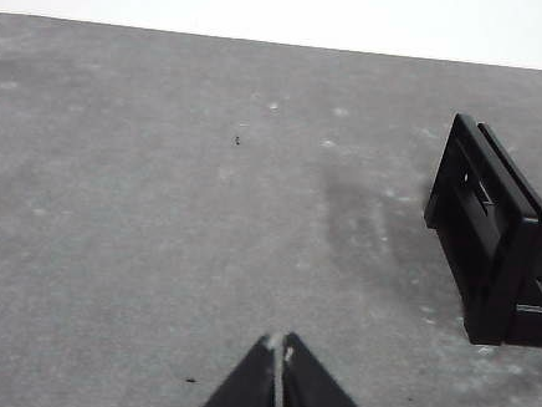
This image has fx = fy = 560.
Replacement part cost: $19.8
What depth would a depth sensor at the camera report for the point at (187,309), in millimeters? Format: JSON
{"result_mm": 295}
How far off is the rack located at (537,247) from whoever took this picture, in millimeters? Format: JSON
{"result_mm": 260}
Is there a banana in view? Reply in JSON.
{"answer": "no"}
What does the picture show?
A black slotted rack-like object sits at the right of a worn grey surface, with the dark tips of a gripper at the bottom edge.
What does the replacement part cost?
$19.8
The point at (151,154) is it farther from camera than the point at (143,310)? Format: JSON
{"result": true}
